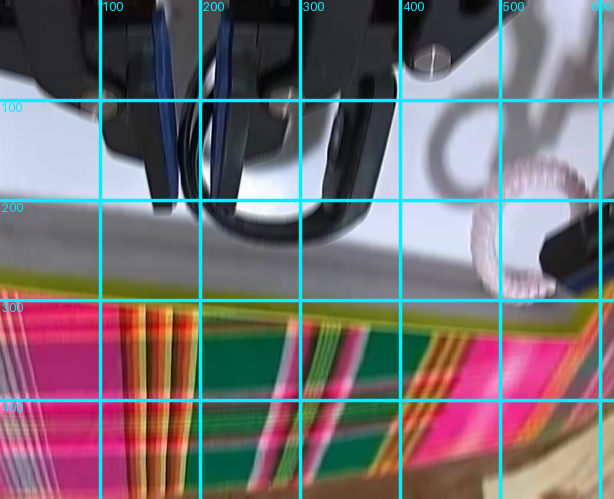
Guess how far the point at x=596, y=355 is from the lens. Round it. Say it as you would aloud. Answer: Thirty centimetres
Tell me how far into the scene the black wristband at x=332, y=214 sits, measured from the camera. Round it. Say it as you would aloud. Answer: Thirteen centimetres
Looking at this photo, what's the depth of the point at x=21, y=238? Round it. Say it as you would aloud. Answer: Thirteen centimetres
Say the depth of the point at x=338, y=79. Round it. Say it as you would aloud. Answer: Eight centimetres
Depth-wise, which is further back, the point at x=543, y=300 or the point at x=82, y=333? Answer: The point at x=543, y=300
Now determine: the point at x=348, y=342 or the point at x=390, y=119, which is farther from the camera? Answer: The point at x=348, y=342
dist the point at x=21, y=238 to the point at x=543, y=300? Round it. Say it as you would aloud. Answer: Twenty-three centimetres
